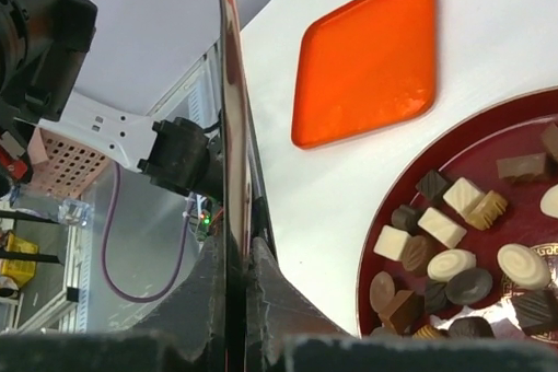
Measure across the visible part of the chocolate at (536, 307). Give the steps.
Actual size ≈ 2.8 cm
Opposite edges: (532, 292), (543, 333)
Size in pixels = √((543 − 532)² + (333 − 292)²) = 42 px
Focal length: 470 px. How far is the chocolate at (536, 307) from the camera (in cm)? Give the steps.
Distance from the camera = focal length × actual size / size in pixels = 470 × 2.8 / 42 = 31.3 cm
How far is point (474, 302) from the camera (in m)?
0.356
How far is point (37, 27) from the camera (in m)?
0.210
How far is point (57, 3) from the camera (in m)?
0.227
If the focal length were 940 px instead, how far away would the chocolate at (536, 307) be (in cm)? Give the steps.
Distance from the camera = focal length × actual size / size in pixels = 940 × 2.8 / 42 = 62.7 cm
